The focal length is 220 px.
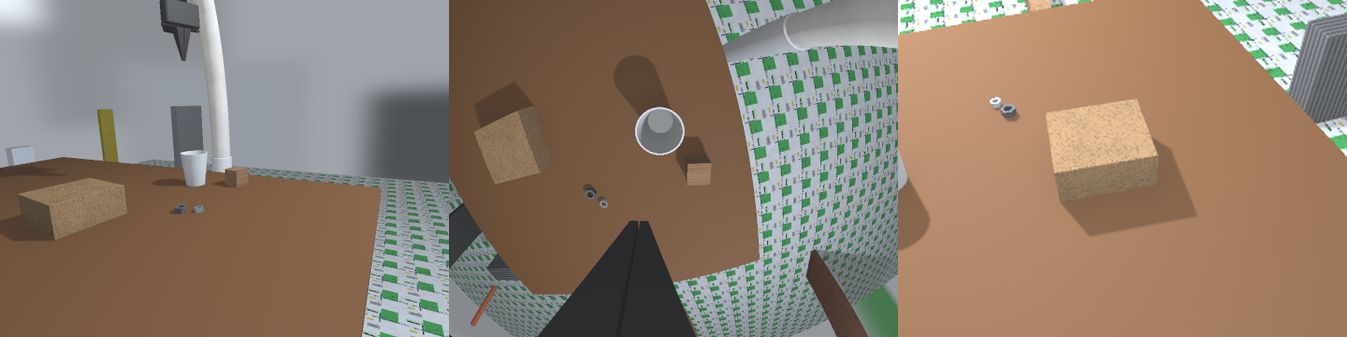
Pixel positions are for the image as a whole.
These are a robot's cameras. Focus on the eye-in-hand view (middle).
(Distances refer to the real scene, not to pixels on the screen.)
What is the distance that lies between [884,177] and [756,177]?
1.752 m

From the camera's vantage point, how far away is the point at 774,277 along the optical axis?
210.3cm

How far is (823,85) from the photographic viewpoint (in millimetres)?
1321

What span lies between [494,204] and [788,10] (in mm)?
1906

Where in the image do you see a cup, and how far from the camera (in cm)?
(659, 131), 46.4 cm

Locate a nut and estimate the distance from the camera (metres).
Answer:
(590,196), 0.516 metres

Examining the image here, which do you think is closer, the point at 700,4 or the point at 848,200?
the point at 700,4

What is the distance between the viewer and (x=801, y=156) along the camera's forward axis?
5.050 feet

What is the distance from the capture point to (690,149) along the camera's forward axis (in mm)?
488

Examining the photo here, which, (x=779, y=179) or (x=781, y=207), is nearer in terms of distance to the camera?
(x=779, y=179)

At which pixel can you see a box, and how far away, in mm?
(514,146), 391 mm

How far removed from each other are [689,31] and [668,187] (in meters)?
0.352

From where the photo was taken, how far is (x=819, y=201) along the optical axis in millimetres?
1723

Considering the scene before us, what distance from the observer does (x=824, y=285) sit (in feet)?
5.516

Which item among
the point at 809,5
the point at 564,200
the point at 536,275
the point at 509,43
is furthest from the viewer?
the point at 809,5

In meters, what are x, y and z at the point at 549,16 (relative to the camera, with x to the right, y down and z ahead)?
(-0.263, -0.335, 0.347)

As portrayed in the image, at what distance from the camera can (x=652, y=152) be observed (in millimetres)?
381

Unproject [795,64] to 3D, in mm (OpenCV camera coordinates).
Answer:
(863, -717, 1264)

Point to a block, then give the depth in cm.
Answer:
(697, 170), 45.3 cm

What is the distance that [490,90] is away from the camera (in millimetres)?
396

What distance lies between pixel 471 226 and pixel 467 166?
3.808 feet
